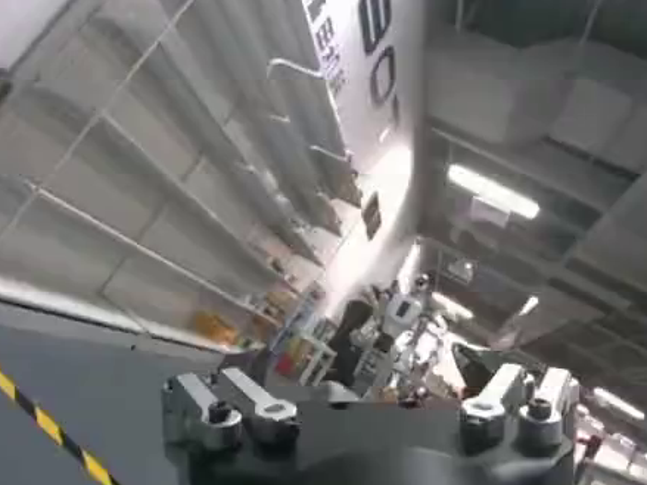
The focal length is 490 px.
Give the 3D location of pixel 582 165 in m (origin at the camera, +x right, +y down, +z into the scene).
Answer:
(3.047, -0.898, 5.582)

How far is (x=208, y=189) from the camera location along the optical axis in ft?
9.022

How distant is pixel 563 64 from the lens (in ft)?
14.084

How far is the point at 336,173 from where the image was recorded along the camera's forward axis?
3990 mm

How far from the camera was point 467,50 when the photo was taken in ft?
15.985

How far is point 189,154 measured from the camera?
243.8 cm

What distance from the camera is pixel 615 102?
4.291 meters

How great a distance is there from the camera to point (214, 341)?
3.597 metres

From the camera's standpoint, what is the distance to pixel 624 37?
3.722 m

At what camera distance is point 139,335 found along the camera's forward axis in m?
2.340
